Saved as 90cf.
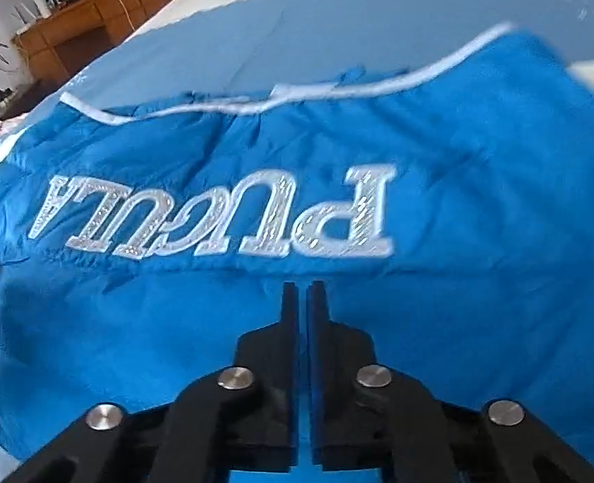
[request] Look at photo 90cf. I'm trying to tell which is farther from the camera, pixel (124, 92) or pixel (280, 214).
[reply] pixel (124, 92)
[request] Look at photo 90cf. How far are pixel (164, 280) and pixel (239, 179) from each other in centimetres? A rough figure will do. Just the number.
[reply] 7
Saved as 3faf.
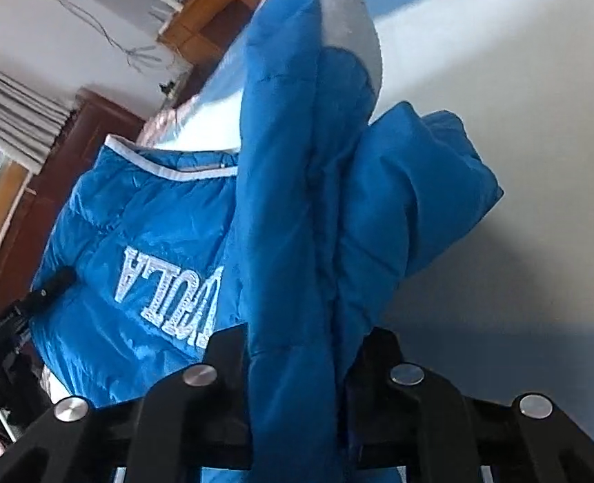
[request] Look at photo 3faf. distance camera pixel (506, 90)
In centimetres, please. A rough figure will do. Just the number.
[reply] 26
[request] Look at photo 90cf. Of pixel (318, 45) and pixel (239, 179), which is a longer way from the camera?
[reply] pixel (318, 45)
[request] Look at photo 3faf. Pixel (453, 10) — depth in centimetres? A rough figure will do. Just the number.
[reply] 35
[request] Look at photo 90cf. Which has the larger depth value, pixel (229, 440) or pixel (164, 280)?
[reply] pixel (164, 280)
